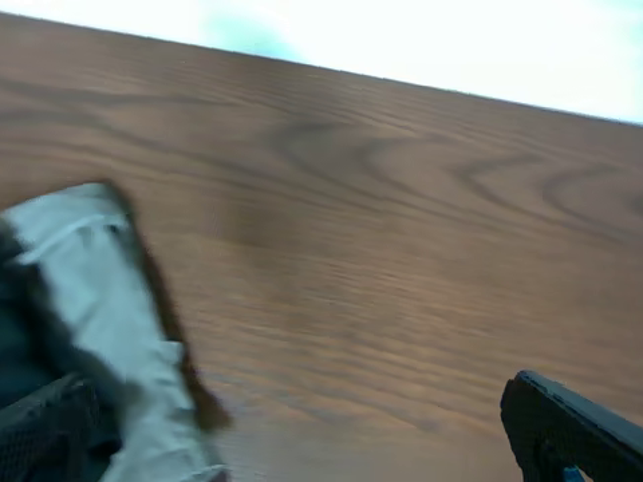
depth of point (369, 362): 38.2 cm
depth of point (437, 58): 46.5 cm
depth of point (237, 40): 45.4 cm
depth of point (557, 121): 49.9 cm
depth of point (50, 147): 39.4 cm
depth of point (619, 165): 49.4 cm
